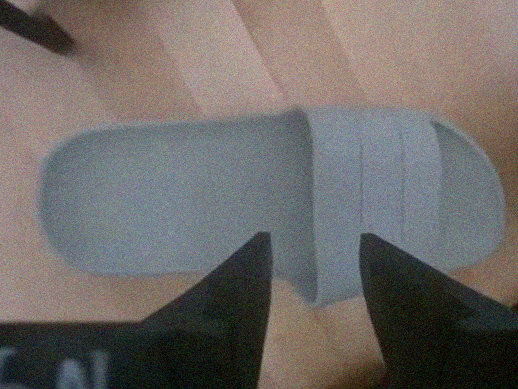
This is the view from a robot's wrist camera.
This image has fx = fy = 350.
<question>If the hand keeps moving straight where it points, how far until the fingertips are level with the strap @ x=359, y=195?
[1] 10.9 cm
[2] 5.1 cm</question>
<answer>[2]</answer>
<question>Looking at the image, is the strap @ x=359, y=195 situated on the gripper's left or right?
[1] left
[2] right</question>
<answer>[2]</answer>
